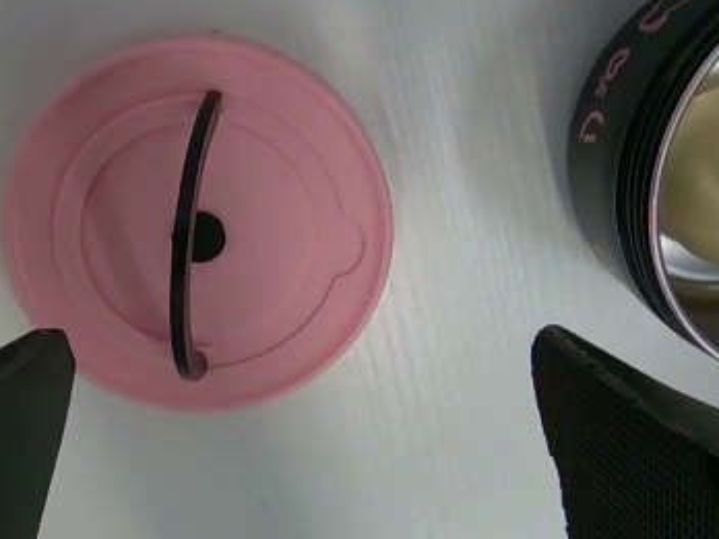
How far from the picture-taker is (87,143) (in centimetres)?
23.5

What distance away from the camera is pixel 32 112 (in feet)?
0.810

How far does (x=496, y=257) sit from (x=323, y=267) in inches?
2.47

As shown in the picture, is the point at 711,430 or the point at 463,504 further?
the point at 463,504

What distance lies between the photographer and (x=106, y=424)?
28.6 centimetres

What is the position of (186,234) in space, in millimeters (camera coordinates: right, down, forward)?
(-45, -9, 209)

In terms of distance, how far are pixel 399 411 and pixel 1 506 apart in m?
0.196

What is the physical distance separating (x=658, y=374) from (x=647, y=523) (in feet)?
0.699

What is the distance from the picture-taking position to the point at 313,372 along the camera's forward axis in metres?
0.268

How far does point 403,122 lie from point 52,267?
0.121 m

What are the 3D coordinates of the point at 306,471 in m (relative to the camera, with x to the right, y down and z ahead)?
(-0.020, 0.075, 0.302)

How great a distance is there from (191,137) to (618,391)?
141 millimetres

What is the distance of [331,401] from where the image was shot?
29.3 centimetres

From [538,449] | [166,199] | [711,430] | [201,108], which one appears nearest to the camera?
[711,430]

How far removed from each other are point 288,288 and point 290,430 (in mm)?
64

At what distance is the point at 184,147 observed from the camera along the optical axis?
240mm

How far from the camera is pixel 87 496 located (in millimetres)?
295

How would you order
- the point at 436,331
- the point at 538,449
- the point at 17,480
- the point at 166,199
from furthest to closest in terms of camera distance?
the point at 538,449
the point at 436,331
the point at 166,199
the point at 17,480

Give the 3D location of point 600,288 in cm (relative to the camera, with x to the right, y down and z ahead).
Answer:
(8.4, 0.6, 29.1)

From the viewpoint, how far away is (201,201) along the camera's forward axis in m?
0.247

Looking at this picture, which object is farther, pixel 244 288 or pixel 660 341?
pixel 660 341

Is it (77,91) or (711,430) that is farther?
(77,91)

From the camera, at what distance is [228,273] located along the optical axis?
0.256m
